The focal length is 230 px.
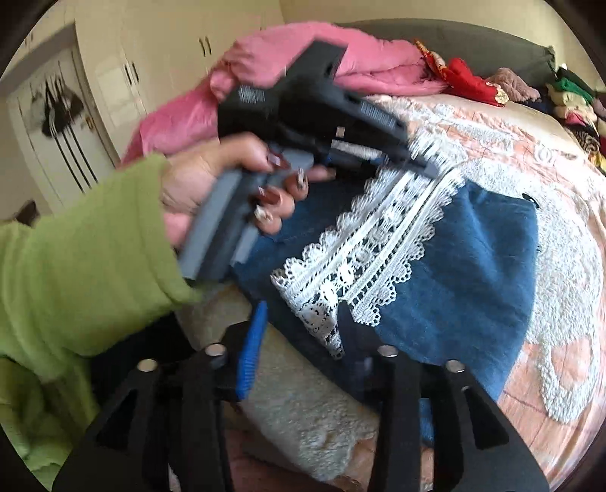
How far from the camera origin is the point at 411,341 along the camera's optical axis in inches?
4.82

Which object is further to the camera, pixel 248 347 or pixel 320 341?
pixel 320 341

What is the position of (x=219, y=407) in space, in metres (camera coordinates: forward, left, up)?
(0.056, 0.025, -0.048)

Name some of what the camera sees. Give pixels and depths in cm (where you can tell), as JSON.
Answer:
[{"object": "white lace hem", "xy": [364, 257]}, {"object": "pants", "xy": [462, 273], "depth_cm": 13.7}, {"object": "pink quilt", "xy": [341, 61]}, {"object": "green sleeve", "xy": [76, 265]}]

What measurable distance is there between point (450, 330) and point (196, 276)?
0.163 meters

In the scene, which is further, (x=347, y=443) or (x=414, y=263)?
(x=414, y=263)

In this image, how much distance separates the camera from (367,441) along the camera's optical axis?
0.336 feet

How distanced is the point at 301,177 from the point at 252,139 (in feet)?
0.134

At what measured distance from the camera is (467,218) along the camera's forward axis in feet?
0.505

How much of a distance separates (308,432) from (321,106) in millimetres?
205

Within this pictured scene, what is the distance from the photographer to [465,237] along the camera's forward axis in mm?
150

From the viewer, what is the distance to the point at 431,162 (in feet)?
0.546

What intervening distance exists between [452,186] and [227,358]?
206 millimetres

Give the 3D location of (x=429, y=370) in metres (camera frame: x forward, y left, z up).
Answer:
(0.064, -0.045, -0.042)

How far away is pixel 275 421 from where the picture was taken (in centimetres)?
13.6

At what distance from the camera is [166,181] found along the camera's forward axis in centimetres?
12.2

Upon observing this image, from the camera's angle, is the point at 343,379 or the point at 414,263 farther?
the point at 414,263

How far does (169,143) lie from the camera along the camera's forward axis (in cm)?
54.0
